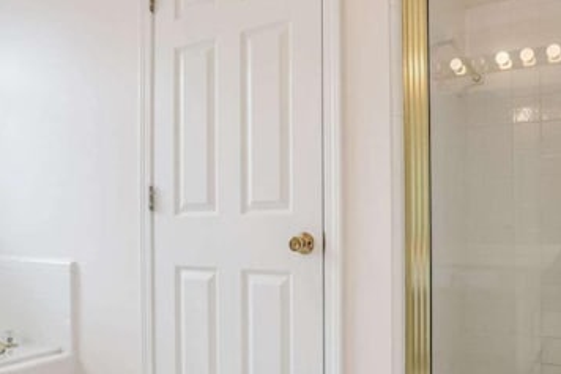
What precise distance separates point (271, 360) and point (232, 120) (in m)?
0.83

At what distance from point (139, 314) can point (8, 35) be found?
1.59 metres

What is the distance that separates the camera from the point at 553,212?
5.85 feet

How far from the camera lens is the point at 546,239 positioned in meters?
1.76

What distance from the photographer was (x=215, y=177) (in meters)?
1.69

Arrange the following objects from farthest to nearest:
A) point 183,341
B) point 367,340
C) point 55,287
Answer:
point 55,287 → point 183,341 → point 367,340

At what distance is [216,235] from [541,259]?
127 centimetres

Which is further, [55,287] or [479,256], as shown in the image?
[55,287]

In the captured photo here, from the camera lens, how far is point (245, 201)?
5.29 feet

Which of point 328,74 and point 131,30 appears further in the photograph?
point 131,30

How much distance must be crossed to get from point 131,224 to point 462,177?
1293mm

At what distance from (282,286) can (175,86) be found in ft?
2.83

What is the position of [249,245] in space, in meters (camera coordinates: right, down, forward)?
(-0.10, 0.20, 1.58)

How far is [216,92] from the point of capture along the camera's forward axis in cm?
171

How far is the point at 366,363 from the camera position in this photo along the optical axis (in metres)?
1.34

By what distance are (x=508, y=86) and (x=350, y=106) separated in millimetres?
854

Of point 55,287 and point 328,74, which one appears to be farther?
point 55,287

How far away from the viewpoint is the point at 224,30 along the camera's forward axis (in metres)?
1.70

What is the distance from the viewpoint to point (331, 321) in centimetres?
139

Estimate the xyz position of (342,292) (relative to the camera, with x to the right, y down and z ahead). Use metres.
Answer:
(0.19, 0.32, 1.38)

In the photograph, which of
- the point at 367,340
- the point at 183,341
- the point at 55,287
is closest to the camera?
the point at 367,340

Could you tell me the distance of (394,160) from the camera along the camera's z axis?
4.45 ft

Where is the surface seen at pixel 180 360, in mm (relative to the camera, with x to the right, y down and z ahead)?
(-373, 654, 1705)
